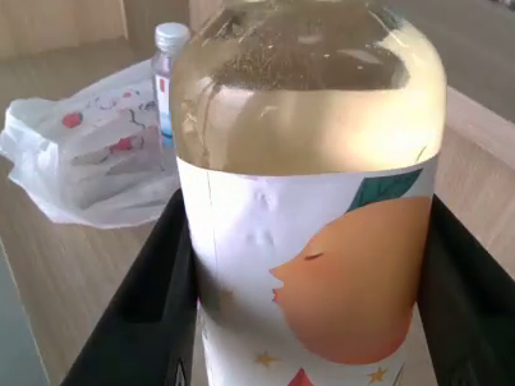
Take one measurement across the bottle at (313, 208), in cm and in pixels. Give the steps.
True size ≈ 5.5 cm
Endpoints: (185, 208), (430, 208)
Size in the image = 430 - 185 = 245 px
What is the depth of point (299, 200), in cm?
8.1
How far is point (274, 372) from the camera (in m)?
0.10
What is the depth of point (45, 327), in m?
0.41
